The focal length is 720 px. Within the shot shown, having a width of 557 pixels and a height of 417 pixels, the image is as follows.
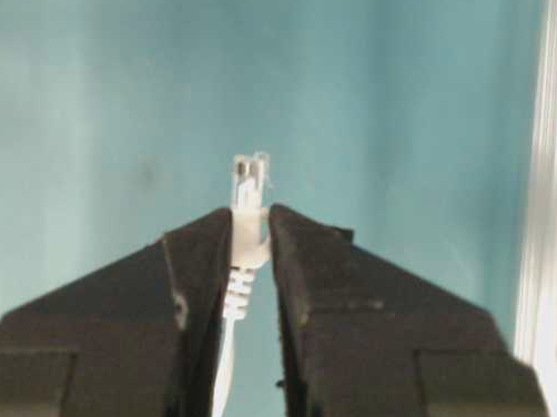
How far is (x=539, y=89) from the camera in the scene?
0.697ft

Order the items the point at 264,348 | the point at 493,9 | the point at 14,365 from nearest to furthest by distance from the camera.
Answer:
the point at 14,365 < the point at 493,9 < the point at 264,348

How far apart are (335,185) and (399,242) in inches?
1.06

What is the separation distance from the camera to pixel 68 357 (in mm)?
75

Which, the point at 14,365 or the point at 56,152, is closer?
the point at 14,365

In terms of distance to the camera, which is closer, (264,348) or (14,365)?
(14,365)

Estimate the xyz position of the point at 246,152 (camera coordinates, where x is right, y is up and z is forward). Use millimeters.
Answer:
(-10, 18, 226)

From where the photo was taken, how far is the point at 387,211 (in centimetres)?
22.6

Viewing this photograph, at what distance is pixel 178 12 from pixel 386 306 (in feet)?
0.51

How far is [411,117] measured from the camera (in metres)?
0.22

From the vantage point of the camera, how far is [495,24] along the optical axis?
0.21 m

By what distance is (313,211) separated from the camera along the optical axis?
0.748 ft

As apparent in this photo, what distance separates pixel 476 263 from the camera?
22.6 cm

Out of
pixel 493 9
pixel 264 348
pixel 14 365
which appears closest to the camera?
pixel 14 365

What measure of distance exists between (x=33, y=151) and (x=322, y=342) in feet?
0.57

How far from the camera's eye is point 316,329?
83 mm

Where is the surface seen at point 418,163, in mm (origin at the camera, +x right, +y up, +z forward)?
(43, 14, 223)

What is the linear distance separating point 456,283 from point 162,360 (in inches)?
6.59

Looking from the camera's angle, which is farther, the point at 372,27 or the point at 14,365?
the point at 372,27

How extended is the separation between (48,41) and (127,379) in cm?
17.6

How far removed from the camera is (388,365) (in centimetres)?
7.7

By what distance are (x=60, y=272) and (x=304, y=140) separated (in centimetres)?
9.1

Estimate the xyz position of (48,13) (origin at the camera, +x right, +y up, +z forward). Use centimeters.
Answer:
(-7.2, 6.1, 22.2)
